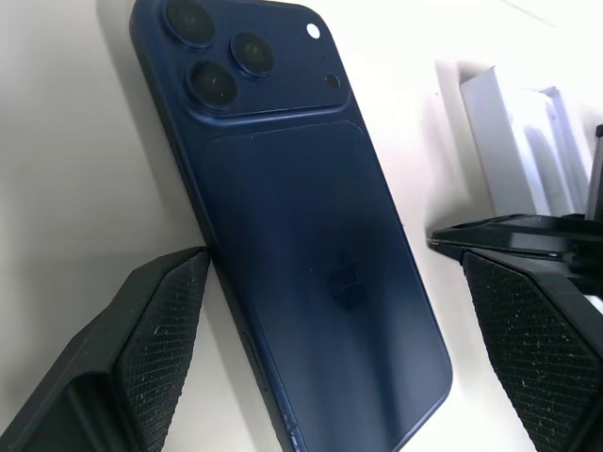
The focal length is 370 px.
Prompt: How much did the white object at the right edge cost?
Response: Can't tell from the photo.

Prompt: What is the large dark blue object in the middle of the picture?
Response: It is a phone, lying with its back facing up.

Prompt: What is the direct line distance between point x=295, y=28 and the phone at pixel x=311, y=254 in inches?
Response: 3.0

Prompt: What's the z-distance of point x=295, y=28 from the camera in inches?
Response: 4.9

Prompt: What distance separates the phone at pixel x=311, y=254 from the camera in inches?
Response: 4.3

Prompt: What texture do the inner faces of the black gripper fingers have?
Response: They have a fine, bumpy, grid-like texture.

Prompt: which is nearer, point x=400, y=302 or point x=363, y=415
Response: point x=363, y=415

